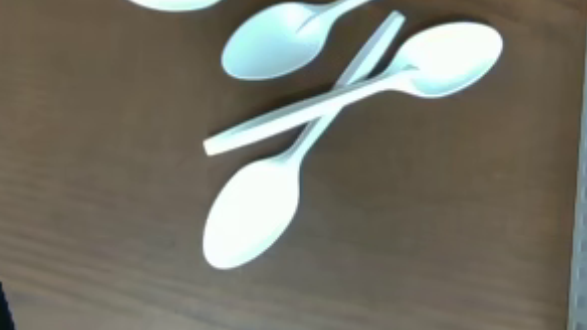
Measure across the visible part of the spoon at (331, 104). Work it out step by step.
Actual size: about 17.0 cm
Edge pixels: (207, 154), (498, 38)
Size in pixels = sqrt((498 - 207)^2 + (154 - 38)^2) = 313 px
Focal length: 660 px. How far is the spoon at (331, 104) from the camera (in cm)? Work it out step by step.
Distance from the camera = focal length * actual size / size in pixels = 660 * 17.0 / 313 = 35.8 cm
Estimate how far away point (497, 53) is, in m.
0.358
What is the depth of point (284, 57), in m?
0.353
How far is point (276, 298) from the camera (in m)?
0.333
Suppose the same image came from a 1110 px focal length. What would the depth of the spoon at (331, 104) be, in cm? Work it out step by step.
Distance from the camera = focal length * actual size / size in pixels = 1110 * 17.0 / 313 = 60.3 cm
